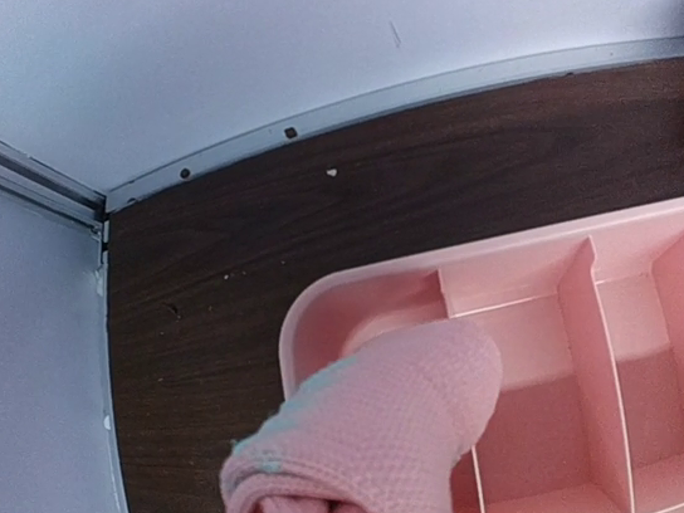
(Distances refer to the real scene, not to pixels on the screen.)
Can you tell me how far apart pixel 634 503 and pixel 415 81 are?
289 mm

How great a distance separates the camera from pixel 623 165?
0.213m

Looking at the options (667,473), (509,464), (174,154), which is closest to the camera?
(667,473)

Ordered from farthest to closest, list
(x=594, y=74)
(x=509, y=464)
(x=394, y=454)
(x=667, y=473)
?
1. (x=594, y=74)
2. (x=509, y=464)
3. (x=667, y=473)
4. (x=394, y=454)

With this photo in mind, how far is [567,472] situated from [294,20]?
0.960ft

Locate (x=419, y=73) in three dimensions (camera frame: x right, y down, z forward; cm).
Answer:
(5.4, -13.1, 27.9)

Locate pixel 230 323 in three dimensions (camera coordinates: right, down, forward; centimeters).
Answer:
(-7.2, 4.3, 26.3)

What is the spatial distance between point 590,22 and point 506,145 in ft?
0.394

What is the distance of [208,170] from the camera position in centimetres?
32.0

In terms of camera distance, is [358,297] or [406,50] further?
[406,50]

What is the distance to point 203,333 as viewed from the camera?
0.268 metres

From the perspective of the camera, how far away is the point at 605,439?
148 millimetres

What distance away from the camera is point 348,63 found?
265mm

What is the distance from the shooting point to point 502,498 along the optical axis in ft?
0.605

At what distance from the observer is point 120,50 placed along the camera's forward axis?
21.5 centimetres

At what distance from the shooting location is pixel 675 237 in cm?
15.1

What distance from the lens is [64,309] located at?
1.048 feet

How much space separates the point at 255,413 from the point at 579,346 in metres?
0.186

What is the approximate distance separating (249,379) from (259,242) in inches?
3.45

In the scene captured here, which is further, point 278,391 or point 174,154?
point 174,154

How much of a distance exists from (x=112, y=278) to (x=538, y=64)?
1.188 feet

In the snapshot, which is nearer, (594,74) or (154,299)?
(594,74)

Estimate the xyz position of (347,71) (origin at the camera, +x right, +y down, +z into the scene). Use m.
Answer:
(0.003, -0.127, 0.271)
